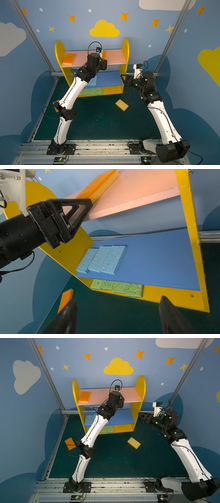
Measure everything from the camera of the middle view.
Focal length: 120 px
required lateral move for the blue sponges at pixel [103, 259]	Left.
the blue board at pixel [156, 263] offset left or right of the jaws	Right 13.6 centimetres.
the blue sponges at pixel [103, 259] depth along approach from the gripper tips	35.7 centimetres.
